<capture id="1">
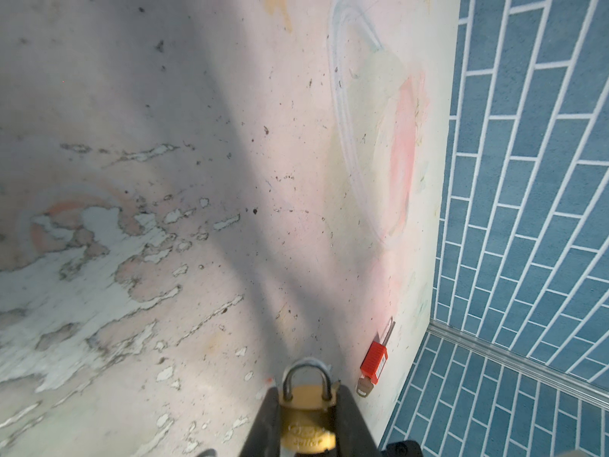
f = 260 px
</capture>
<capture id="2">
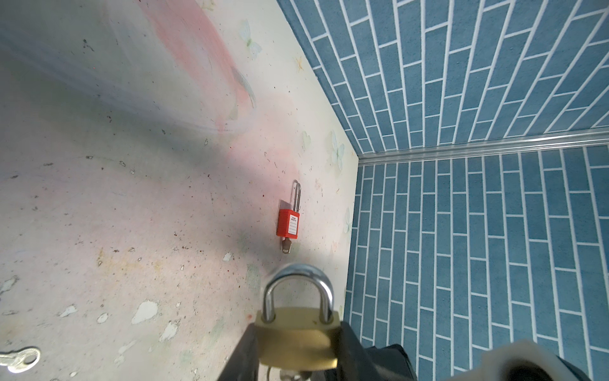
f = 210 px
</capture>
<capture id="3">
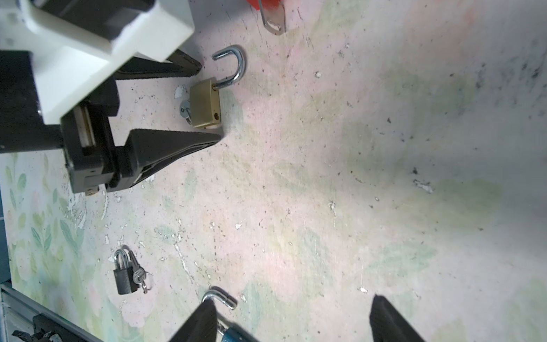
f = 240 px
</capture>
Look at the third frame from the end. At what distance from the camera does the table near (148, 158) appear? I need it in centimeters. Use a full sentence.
The distance between the lens and the table near (148, 158) is 10.2 centimetres.
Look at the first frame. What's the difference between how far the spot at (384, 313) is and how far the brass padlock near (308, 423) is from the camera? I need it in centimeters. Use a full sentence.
Compared with the brass padlock near (308, 423), the spot at (384, 313) is farther from the lens by 32.5 centimetres.
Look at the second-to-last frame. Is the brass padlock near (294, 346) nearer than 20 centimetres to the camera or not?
yes
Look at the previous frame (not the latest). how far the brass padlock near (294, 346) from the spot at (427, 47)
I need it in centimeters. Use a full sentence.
A string stretched from the brass padlock near (294, 346) to the spot at (427, 47) would measure 55.4 centimetres.
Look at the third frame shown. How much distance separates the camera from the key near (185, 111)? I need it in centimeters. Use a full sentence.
In camera coordinates, the key near (185, 111) has a depth of 23.5 centimetres.
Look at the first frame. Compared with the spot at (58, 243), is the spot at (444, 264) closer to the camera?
no
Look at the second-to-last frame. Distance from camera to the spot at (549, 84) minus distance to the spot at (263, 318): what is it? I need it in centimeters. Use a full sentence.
Relative to the spot at (263, 318), the spot at (549, 84) is further back by 36.8 centimetres.
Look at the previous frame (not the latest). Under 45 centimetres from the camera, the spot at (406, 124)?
no
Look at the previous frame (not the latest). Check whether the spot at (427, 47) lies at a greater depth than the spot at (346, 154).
no
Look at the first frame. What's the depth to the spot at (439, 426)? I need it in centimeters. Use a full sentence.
The camera is separated from the spot at (439, 426) by 65.8 centimetres.
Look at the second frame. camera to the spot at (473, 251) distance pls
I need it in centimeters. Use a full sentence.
Seen from the camera, the spot at (473, 251) lies at a depth of 62.1 centimetres.
